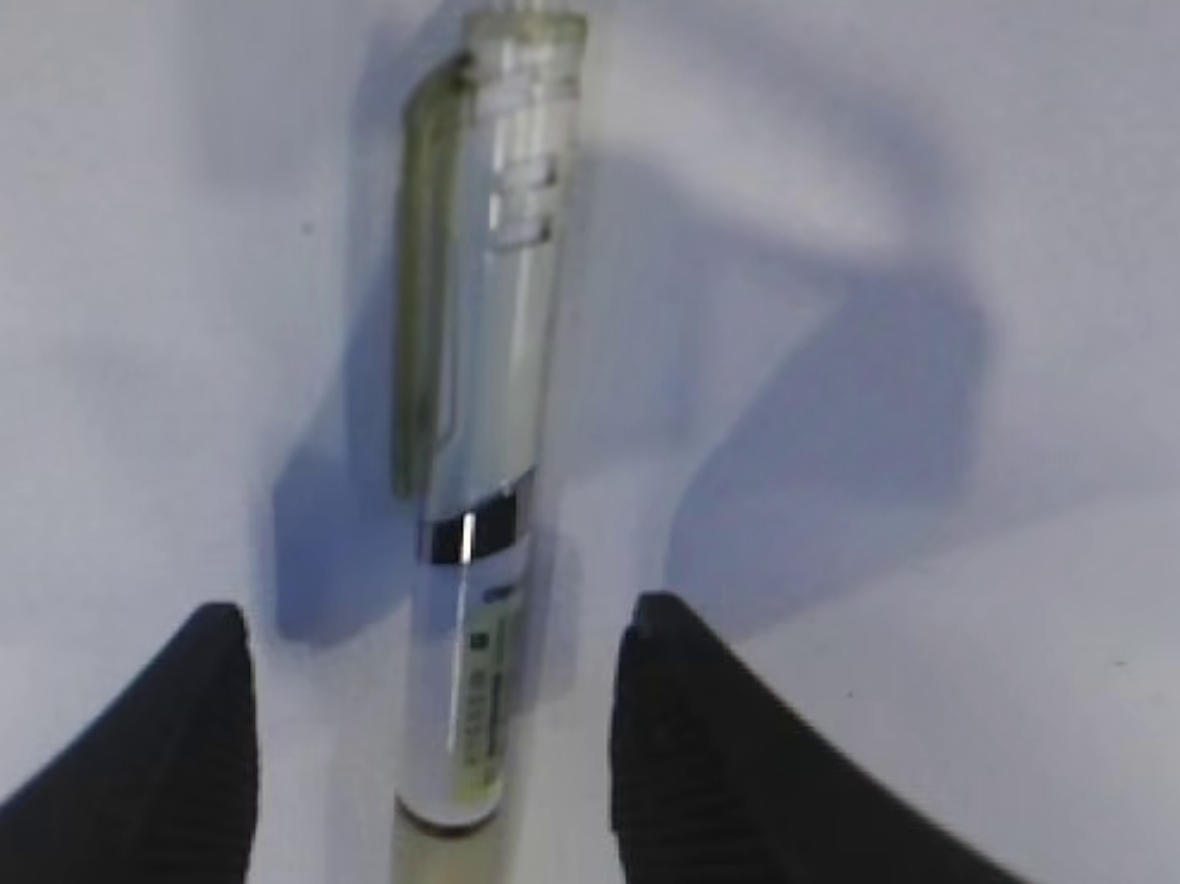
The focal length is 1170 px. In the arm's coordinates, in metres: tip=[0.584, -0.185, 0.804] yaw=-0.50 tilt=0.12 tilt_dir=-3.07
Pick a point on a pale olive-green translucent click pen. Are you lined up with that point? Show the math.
Pale olive-green translucent click pen: pixel (481, 459)
Going straight down, the gripper lands at: (425, 632)
Error right in the picture ≈ 0.005 m
Error up in the picture ≈ 0.019 m
Picture right, in the arm's axes = (cos(yaw), sin(yaw)) = (cos(-0.50), sin(-0.50)) = (0.878, -0.479)
Picture up, in the arm's axes = (-sin(yaw), cos(yaw)) = (0.479, 0.878)
Move = error right × picture right + error up × picture up = 0.005 × (0.878, -0.479) + 0.019 × (0.479, 0.878) = (0.013, 0.014) m
Goal = tip + move = (0.584, -0.185) + (0.013, 0.014) = (0.597, -0.171) m
Length of the move = √(0.013² + 0.014²) = 0.019 m
Lined up (within 0.02 m)? 0.019 < 0.02, so yes
